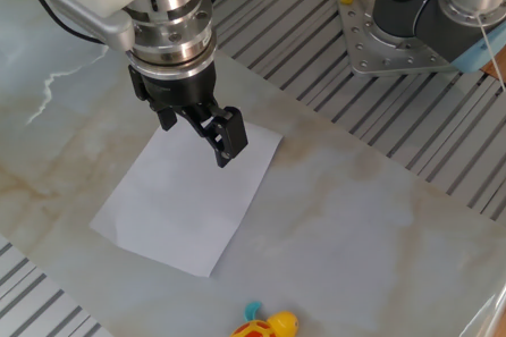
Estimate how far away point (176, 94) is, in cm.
52.0
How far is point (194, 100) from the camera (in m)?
0.535
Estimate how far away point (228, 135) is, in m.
0.556
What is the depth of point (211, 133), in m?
0.582
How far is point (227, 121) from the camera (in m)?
0.544
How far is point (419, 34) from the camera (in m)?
0.932
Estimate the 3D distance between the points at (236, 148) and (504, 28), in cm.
52.3
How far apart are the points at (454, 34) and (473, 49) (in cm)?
4.0
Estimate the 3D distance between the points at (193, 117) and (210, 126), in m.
0.024
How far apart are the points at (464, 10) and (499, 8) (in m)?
0.053
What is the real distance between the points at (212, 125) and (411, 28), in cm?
51.6
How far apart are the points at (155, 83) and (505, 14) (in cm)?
59.4
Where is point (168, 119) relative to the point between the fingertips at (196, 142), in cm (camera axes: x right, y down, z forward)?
-3.5, -2.8, 0.0
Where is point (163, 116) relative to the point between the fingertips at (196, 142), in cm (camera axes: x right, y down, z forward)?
-3.8, -3.1, -1.2
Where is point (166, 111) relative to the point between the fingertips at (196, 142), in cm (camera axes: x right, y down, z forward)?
-3.5, -3.6, -1.3
